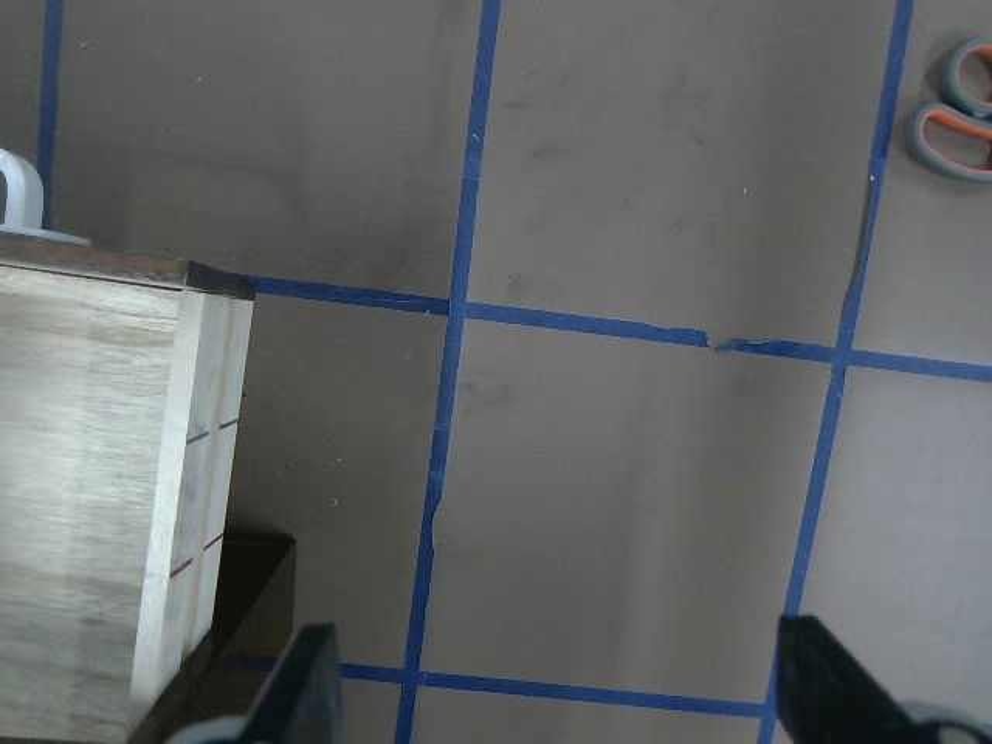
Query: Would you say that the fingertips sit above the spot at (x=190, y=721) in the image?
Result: Yes.
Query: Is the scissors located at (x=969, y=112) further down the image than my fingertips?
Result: No.
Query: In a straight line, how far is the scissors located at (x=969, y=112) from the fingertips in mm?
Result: 425 mm.
